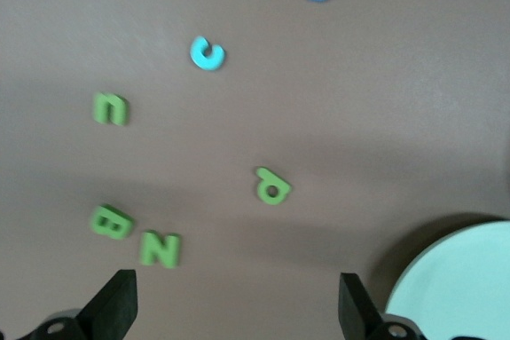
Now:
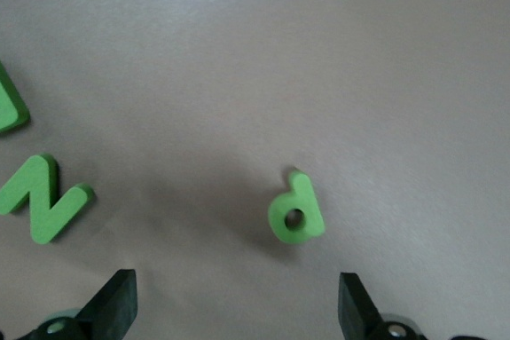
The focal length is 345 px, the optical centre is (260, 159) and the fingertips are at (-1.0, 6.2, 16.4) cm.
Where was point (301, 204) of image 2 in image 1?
[270, 183]
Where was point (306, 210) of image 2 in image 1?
[275, 184]
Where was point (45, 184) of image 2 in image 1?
[155, 242]
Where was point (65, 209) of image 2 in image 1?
[170, 247]
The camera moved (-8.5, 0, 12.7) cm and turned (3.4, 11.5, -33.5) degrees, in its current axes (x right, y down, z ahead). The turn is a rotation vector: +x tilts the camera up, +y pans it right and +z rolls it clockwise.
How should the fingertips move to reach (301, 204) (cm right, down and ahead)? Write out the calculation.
Same point in image 1: (270, 183)
Lens distortion: small
With the camera's turn undone = (270, 183) rotated by (-3.4, -11.5, 33.5) degrees = (183, 185)
Parallax in x = 183 - 301 = -118 px
Pixels from centre = 183 - 260 = -77 px
Depth = (focal length * move right - pixels from centre * move ahead) / parallax = (345 * (-8.5) - (-77) * 12.7) / (-118) = (-2932.5 - (-977.9)) / (-118) = -1954.6 / (-118) = 16.6 cm
Right of the camera = (x - centre x) * depth / focal length = (301 - 260) * 16.6 / 345 = 2.0 cm
Down from the camera = (y - centre y) * depth / focal length = (204 - 159) * 16.6 / 345 = 2.2 cm
Offset = (right, down, depth) - fingertips = (2.0, 2.2, 16.6) - (-1.0, 6.2, 16.4) = (3.0, -4.0, 0.2) cm
If I closed now, would that point be between the fingertips? no
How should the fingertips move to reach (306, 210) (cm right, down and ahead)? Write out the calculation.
Same point in image 1: (275, 184)
Lens distortion: small
With the camera's turn undone = (275, 184) rotated by (-3.4, -11.5, 33.5) degrees = (186, 188)
Parallax in x = 186 - 306 = -120 px
Pixels from centre = 186 - 260 = -74 px
Depth = (focal length * move right - pixels from centre * move ahead) / parallax = (345 * (-8.5) - (-74) * 12.7) / (-120) = (-2932.5 - (-939.8)) / (-120) = -1992.7 / (-120) = 16.6 cm
Right of the camera = (x - centre x) * depth / focal length = (306 - 260) * 16.6 / 345 = 2.2 cm
Down from the camera = (y - centre y) * depth / focal length = (210 - 159) * 16.6 / 345 = 2.5 cm
Offset = (right, down, depth) - fingertips = (2.2, 2.5, 16.6) - (-1.0, 6.2, 16.4) = (3.2, -3.7, 0.2) cm
If I closed now, would that point be between the fingertips? no
